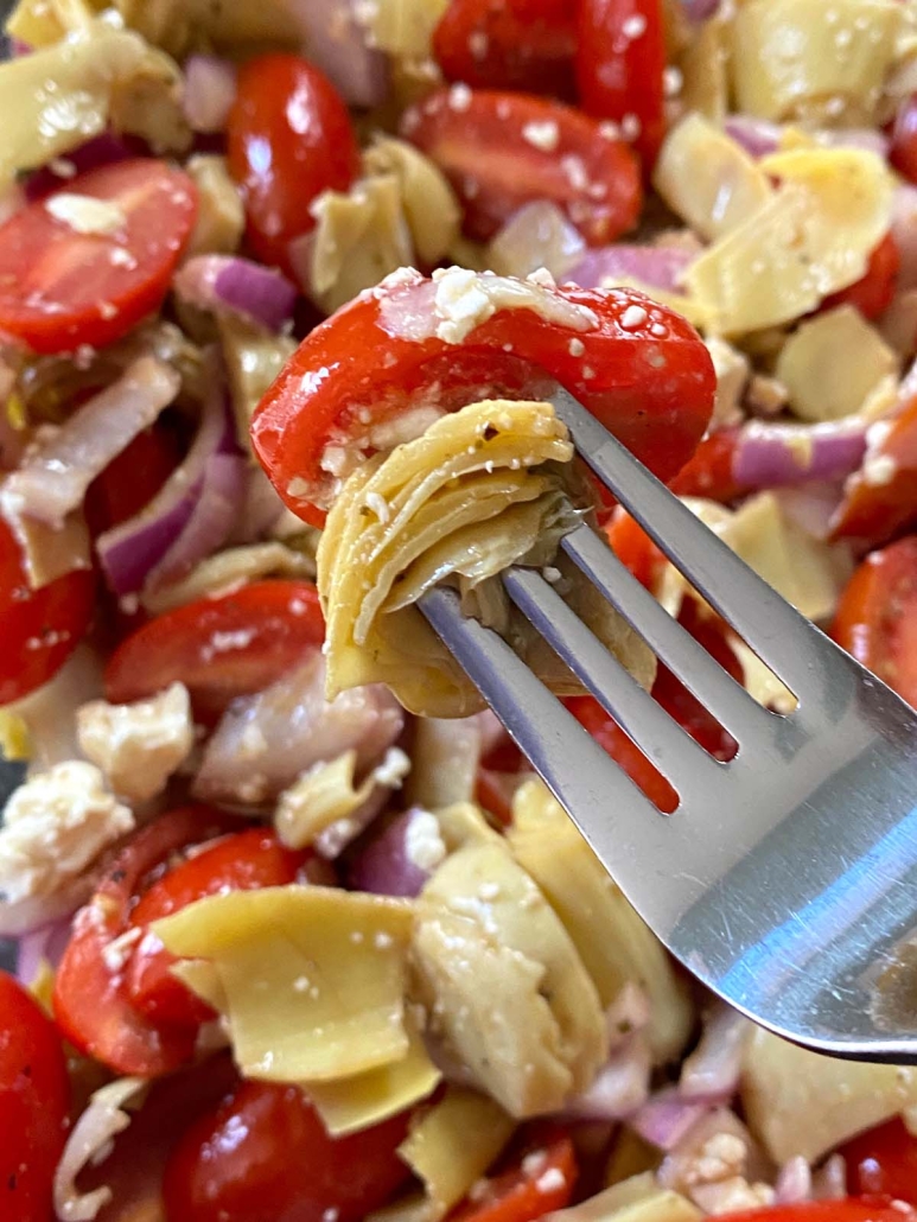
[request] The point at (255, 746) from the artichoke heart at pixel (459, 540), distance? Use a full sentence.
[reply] The point at (255, 746) and the artichoke heart at pixel (459, 540) sit about 6.7 centimeters from each other.
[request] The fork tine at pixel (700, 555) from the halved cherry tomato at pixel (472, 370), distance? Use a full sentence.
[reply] The fork tine at pixel (700, 555) and the halved cherry tomato at pixel (472, 370) sit about 2.1 centimeters from each other.
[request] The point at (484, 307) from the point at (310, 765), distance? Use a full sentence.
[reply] The point at (484, 307) and the point at (310, 765) sit about 7.6 centimeters from each other.
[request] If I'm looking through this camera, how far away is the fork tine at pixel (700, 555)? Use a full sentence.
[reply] The distance between the camera and the fork tine at pixel (700, 555) comes out to 12.1 centimeters.
